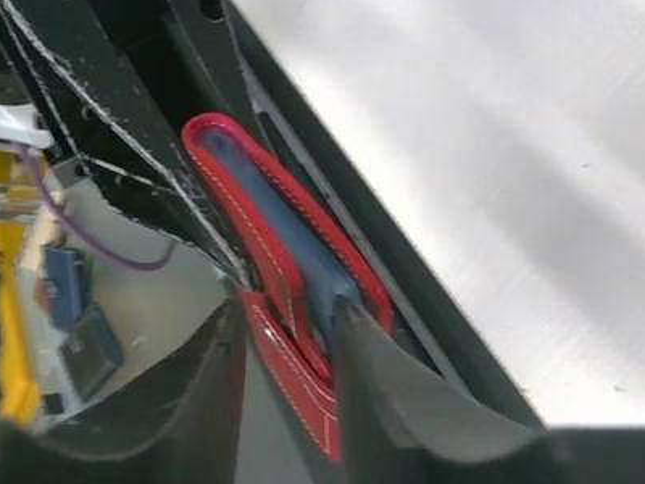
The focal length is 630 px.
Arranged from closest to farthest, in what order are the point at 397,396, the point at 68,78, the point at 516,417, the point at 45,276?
1. the point at 397,396
2. the point at 68,78
3. the point at 516,417
4. the point at 45,276

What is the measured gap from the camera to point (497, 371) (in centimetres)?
33.0

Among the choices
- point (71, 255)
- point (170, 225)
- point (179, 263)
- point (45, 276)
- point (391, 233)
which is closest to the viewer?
point (170, 225)

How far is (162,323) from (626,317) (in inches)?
16.89

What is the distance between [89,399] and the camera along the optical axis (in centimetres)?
69.5

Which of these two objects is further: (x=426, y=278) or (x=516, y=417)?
(x=426, y=278)

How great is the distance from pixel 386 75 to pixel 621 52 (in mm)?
147

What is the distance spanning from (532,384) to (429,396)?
248 mm

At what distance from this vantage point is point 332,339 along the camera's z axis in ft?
0.524

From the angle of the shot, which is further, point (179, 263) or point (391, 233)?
point (179, 263)

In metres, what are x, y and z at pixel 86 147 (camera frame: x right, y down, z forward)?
(-0.081, -0.032, 0.211)

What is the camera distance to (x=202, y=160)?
0.176 metres

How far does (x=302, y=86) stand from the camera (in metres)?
0.463

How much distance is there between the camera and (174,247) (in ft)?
1.930

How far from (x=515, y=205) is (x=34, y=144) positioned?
326mm

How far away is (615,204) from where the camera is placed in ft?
0.948

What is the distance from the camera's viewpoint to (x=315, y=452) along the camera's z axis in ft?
1.387

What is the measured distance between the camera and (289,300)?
0.159m

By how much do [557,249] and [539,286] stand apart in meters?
0.020

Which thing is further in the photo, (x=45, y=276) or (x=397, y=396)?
(x=45, y=276)

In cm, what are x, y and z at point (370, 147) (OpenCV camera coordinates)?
(3.0, -6.1, 40.7)

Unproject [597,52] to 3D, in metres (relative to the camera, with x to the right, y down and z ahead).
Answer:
(0.129, -0.089, 0.298)

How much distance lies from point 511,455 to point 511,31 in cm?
33.0
